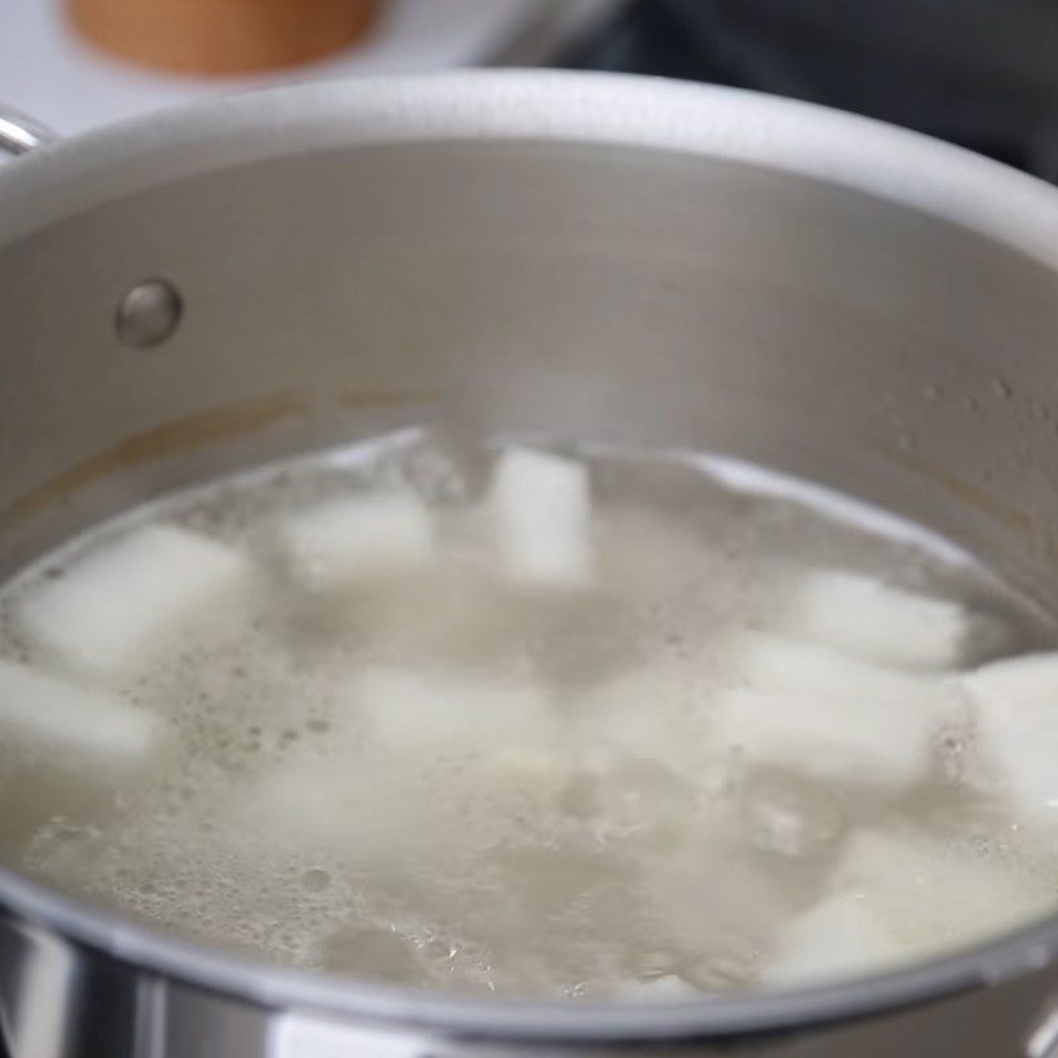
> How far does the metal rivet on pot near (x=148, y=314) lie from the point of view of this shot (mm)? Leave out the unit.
462
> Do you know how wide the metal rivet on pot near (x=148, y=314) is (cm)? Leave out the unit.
1.3
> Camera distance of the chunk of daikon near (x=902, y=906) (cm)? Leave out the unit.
42.4
